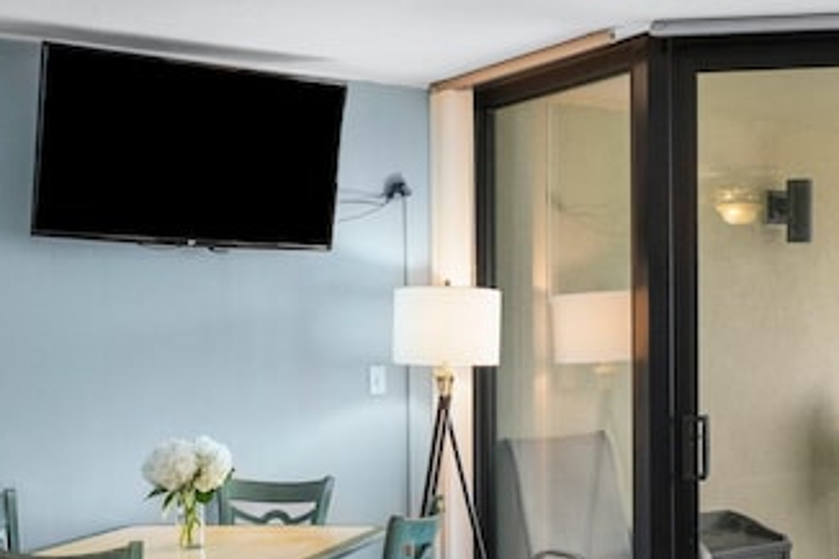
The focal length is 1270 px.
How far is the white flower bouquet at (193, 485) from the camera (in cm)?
378.3
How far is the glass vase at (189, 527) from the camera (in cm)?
384.9
